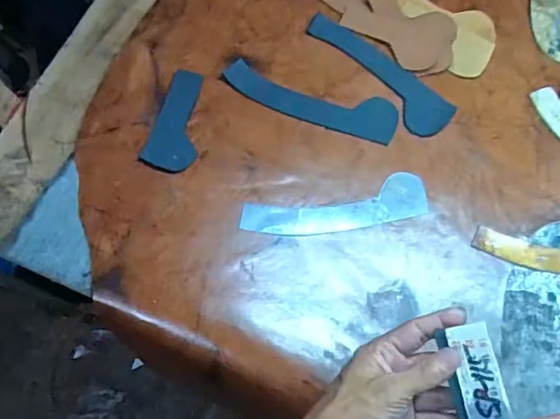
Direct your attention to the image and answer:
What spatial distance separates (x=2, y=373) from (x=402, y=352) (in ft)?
4.007

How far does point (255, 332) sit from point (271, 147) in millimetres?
203

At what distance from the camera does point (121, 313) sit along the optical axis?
1.609 ft

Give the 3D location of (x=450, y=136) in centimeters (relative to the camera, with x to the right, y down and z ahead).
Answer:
(19.3, -8.2, 57.3)

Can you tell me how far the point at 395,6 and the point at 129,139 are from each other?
36.4cm

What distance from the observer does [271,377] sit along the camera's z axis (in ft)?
1.540

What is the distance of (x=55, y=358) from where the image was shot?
128.6 cm

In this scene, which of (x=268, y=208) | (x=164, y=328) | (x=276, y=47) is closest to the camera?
(x=164, y=328)

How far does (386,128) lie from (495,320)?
0.772ft

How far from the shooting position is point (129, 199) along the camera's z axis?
0.526m

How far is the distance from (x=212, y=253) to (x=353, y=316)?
155 mm

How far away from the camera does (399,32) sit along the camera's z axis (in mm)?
616

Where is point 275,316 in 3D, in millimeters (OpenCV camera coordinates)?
(-5, 104, 490)

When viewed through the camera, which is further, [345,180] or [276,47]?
[276,47]

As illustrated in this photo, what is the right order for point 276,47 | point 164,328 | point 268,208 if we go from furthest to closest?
point 276,47 → point 268,208 → point 164,328

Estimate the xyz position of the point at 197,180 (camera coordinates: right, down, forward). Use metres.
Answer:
(-0.089, -0.031, 0.545)

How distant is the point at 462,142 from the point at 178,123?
32.2 centimetres

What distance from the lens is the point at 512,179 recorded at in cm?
56.5

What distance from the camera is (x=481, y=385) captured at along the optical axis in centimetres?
36.6

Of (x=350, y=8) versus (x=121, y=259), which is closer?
(x=121, y=259)

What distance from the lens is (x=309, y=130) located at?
1.877 ft

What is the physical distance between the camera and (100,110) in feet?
1.826

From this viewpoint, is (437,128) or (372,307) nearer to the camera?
(372,307)
